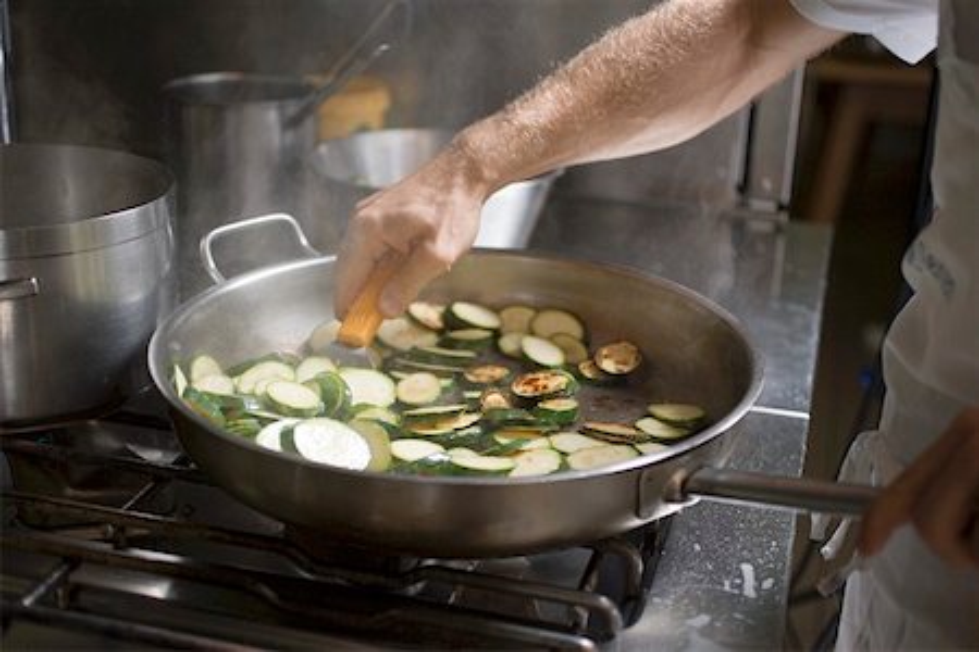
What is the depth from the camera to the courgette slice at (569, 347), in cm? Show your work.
Opposite edges: (557, 334), (579, 364)
True size parallel to the image plane ≈ 3.9 cm
Size in pixels = sqrt((579 - 557)^2 + (364 - 334)^2) = 37 px
Focal length ≈ 1250 px
Distance = focal length * true size / size in pixels = 1250 * 3.9 / 37 = 131.8 cm
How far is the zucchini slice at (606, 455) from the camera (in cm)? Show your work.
Opposite edges: (566, 463), (635, 450)
True size parallel to the image plane ≈ 6.0 cm
Size in pixels = sqrt((635 - 566)^2 + (463 - 450)^2) = 70 px
Distance = focal length * true size / size in pixels = 1250 * 6.0 / 70 = 107.1 cm
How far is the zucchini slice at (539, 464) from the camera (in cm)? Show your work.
Opposite edges: (513, 465), (562, 461)
True size parallel to the image plane ≈ 4.1 cm
Size in pixels = sqrt((562 - 513)^2 + (465 - 461)^2) = 49 px
Distance = focal length * true size / size in pixels = 1250 * 4.1 / 49 = 104.6 cm
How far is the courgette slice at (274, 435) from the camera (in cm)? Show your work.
Opposite edges: (255, 442), (299, 421)
True size parallel to the image plane ≈ 4.1 cm
Size in pixels = sqrt((299 - 255)^2 + (442 - 421)^2) = 49 px
Distance = focal length * true size / size in pixels = 1250 * 4.1 / 49 = 104.6 cm
